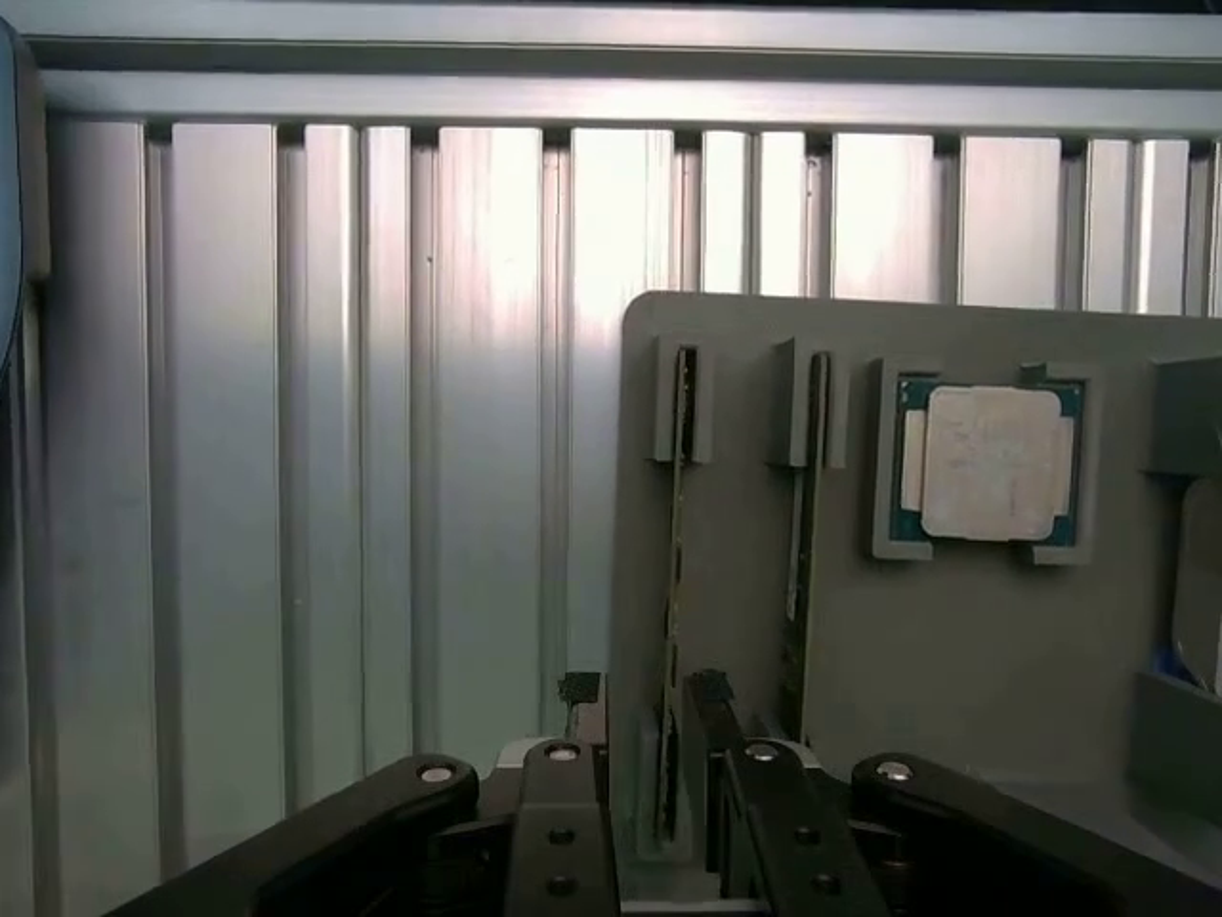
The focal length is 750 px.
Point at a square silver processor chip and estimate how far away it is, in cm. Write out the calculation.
Location: (995, 469)
Opposite edges: (994, 388), (994, 539)
Apparent span = 539 - 388 = 151 px
Physical span ~ 4.3 cm
Depth = focal length * physical span / apparent span = 750 * 4.3 / 151 = 21.4 cm
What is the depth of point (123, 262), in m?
0.226
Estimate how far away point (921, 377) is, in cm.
21.4
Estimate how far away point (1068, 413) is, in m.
0.213
